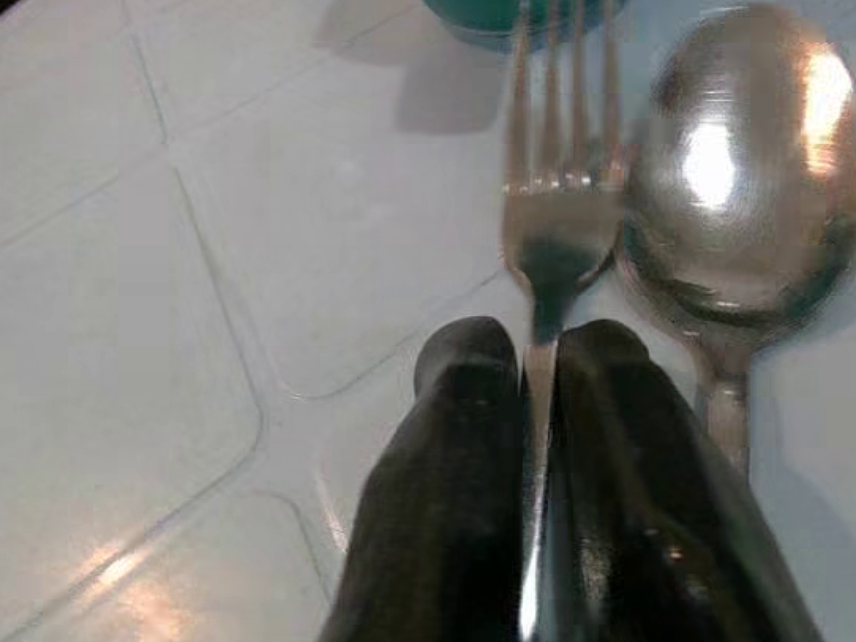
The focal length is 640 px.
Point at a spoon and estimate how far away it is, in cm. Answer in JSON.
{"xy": [747, 174], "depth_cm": 11.0}
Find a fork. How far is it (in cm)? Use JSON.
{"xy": [561, 206], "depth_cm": 12.5}
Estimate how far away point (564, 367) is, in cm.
9.2
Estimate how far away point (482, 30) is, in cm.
15.9
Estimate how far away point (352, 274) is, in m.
0.124
